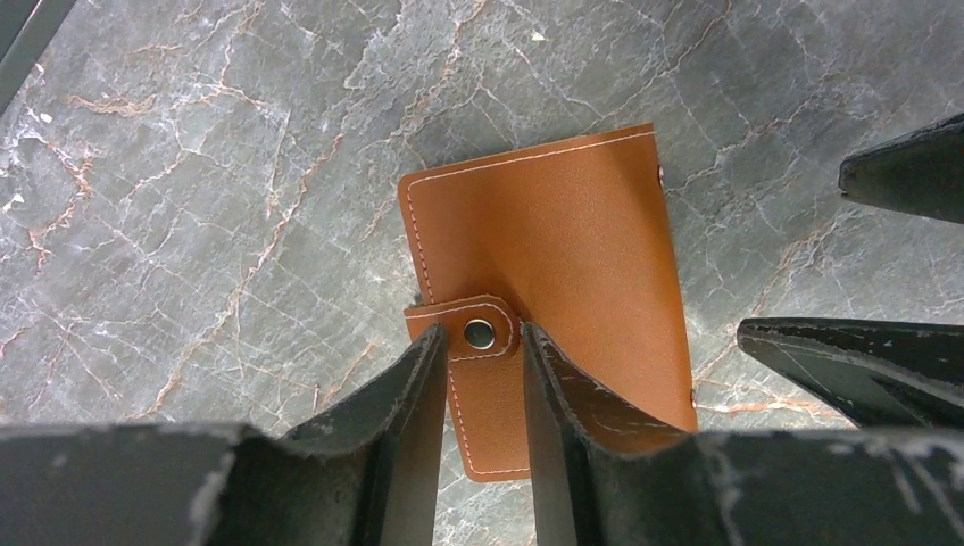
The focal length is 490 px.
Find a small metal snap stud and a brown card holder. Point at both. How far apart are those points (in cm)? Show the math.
Small metal snap stud: pixel (480, 332), depth ≈ 14.9 cm
Brown card holder: pixel (537, 222), depth ≈ 14.5 cm
Offset in the image plane ≈ 3.7 cm
Depth offset = 14.9 - 14.5 = 0.4 cm
Total distance = √(offset in the image plane² + depth offset²) = √(3.7² + 0.4²) = 3.7 cm
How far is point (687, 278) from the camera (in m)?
0.161
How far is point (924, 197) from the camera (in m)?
0.125
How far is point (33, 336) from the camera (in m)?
0.183
